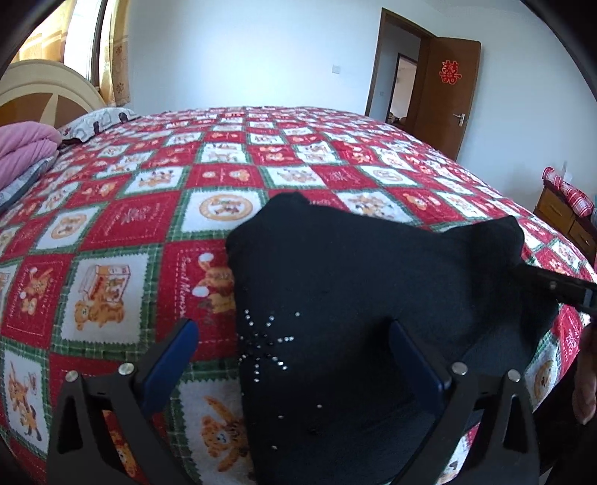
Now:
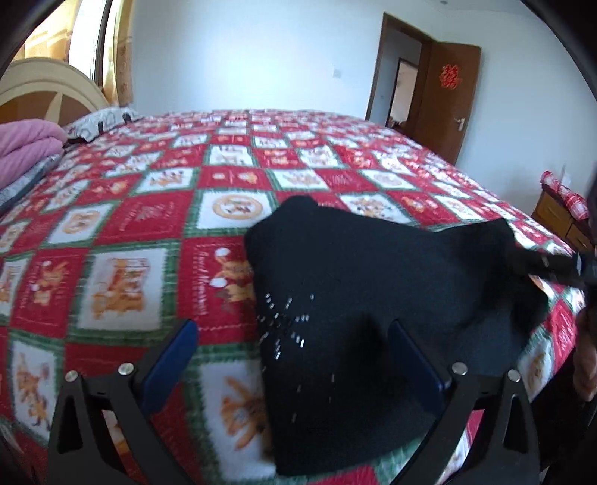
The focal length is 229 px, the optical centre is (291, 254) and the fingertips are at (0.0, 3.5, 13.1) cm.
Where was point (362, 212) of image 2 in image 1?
[361, 210]
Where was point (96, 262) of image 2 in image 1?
[80, 269]
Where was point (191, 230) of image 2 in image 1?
[175, 233]
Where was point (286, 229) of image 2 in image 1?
[273, 229]
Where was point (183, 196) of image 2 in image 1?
[170, 197]
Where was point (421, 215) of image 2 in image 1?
[423, 212]
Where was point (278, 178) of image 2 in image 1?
[272, 175]
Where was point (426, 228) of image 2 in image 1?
[429, 227]
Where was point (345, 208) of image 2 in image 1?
[342, 206]
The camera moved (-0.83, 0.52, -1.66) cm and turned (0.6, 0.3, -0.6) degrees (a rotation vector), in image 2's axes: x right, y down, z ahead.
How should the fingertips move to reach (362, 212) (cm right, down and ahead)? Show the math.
In image 1: (361, 210)
Lens distortion: small
With the camera's turn undone = (361, 210) rotated by (-0.6, -0.3, 0.6) degrees = (360, 213)
Disparity in x = 360 − 362 = -2 px, too small to triangulate
Estimated depth ≈ 26.8 cm
Right of the camera ≈ 8.8 cm
Down from the camera ≈ -5.2 cm
Offset = (right, down, depth) − fingertips = (8.8, -5.2, 26.8) − (0.0, 3.5, 13.1) = (8.8, -8.7, 13.7) cm
Between the fingers? no
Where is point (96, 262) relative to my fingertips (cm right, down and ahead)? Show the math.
In image 1: (80, 269)
Lens distortion: too large to triangulate
Estimated depth ≈ 14.4 cm
Right of the camera ≈ -16.8 cm
Down from the camera ≈ 0.7 cm
Offset = (right, down, depth) − fingertips = (-16.8, 0.7, 14.4) − (0.0, 3.5, 13.1) = (-16.8, -2.8, 1.3) cm
Between the fingers? no
